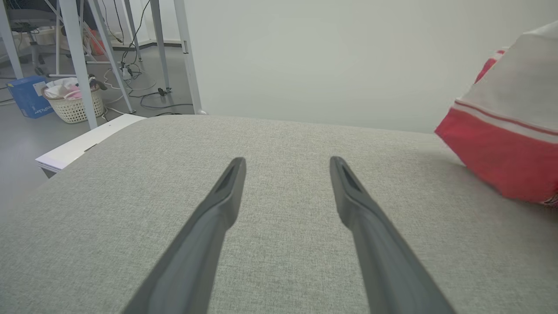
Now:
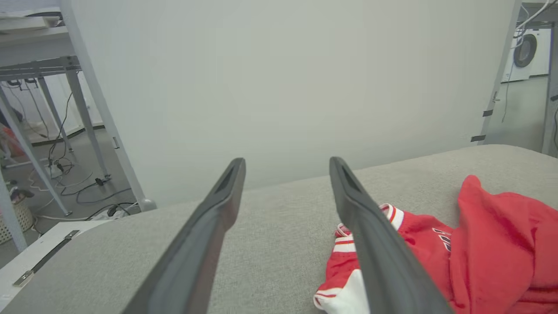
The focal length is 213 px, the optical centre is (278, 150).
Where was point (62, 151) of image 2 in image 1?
[133, 58]
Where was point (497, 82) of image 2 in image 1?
out of view
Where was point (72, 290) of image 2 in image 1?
[134, 154]
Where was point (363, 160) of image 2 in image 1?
[428, 132]
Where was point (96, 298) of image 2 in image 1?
[154, 165]
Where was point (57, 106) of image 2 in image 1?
[134, 15]
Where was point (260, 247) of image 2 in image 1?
[308, 168]
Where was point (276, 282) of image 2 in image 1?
[320, 200]
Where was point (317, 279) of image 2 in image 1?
hidden
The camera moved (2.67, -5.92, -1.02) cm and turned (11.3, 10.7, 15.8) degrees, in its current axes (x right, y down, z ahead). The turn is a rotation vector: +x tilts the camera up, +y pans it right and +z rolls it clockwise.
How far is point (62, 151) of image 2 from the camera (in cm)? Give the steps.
Same point in image 1: (133, 58)
Lens distortion: too large to triangulate
Depth ~ 193.0 cm
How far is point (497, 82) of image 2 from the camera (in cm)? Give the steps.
Same point in image 1: out of view, so can't triangulate
Depth ~ 66.3 cm
